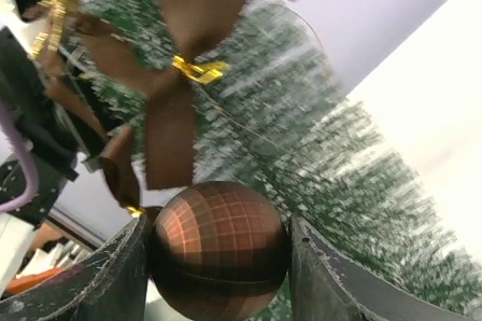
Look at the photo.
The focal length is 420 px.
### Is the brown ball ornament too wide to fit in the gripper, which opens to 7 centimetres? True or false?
False.

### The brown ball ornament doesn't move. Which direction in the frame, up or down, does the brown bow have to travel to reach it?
down

